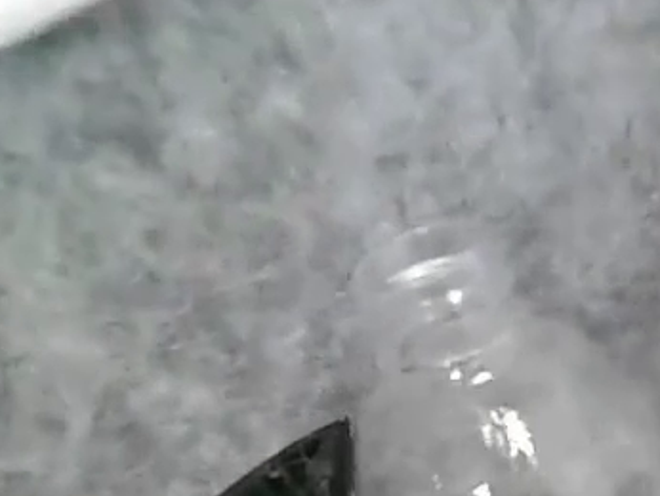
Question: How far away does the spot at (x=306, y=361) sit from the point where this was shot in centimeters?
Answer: 13.8 cm

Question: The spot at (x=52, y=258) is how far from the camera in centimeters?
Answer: 13.0 cm

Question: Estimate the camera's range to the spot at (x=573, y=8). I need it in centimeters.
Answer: 13.1 cm

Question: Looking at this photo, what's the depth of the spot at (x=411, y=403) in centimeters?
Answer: 13.3 cm

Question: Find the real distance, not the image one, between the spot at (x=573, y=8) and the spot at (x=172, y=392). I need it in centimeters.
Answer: 8.5 cm

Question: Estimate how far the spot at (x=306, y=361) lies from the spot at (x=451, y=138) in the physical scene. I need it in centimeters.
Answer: 4.2 cm

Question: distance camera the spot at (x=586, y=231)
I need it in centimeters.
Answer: 13.9 cm

